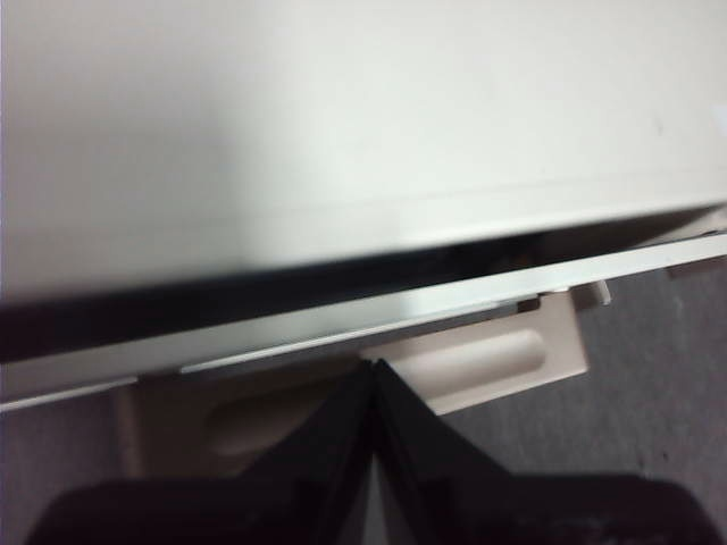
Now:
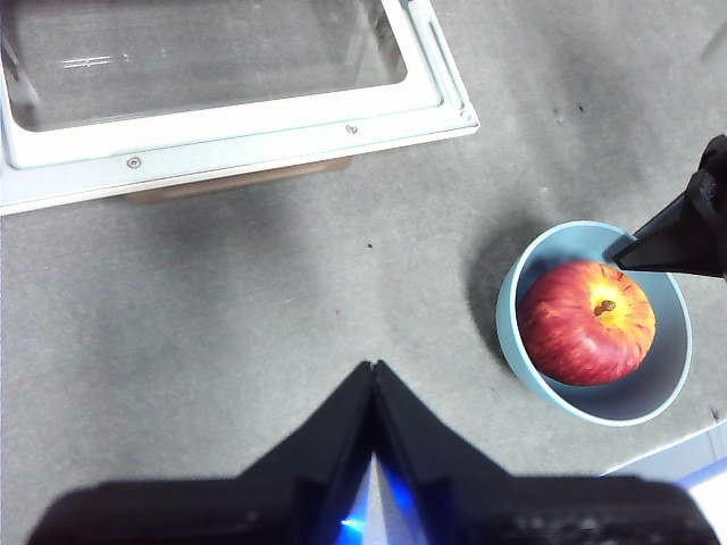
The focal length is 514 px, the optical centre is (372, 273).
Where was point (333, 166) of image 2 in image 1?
out of view
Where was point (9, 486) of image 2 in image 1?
out of view
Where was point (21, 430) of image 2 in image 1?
out of view
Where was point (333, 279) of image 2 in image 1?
out of view
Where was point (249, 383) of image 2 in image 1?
out of view
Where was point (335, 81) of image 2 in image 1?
hidden
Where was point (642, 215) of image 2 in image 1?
out of view
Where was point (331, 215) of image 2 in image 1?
out of view
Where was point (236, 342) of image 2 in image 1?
out of view
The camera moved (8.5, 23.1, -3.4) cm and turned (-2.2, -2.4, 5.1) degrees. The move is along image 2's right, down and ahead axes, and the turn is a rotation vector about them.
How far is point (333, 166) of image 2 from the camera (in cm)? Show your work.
Match in image 1: out of view, so can't triangulate
Depth ≈ 34.8 cm
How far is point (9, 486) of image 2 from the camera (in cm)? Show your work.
Match in image 1: out of view, so can't triangulate
Depth ≈ 25.5 cm
